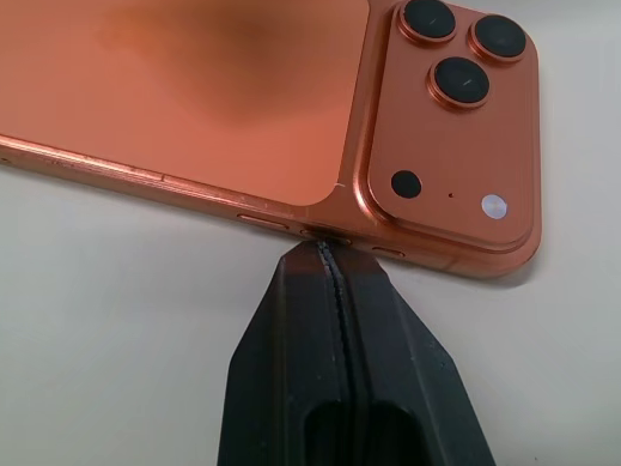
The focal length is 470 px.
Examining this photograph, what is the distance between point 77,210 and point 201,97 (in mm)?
35

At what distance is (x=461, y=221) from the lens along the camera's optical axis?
0.315 feet

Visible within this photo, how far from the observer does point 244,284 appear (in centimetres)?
9.5

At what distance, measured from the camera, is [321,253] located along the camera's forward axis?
8.2 centimetres

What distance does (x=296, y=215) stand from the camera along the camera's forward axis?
9.2 centimetres

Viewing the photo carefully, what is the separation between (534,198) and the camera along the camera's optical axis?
0.102 m

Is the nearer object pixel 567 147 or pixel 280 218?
pixel 280 218

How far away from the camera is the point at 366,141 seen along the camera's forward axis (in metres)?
0.102

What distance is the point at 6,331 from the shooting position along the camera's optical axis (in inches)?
3.42

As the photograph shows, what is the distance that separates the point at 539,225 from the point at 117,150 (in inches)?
3.49

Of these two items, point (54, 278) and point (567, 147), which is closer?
point (54, 278)

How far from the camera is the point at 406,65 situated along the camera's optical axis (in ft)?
0.362

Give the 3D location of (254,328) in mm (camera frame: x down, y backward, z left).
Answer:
(14, -69, 8)

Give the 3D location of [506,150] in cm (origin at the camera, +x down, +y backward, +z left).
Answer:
(-1.8, -10.6, -4.3)

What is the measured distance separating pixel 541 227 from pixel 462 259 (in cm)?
2.1

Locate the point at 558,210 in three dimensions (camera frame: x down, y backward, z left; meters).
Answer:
(-0.005, -0.116, -0.059)

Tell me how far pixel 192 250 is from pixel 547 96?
0.340 feet

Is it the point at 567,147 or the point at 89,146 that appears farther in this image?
the point at 567,147

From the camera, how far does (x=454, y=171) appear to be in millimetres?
101

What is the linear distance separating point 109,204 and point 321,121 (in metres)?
0.048

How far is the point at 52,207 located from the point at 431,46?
0.305ft
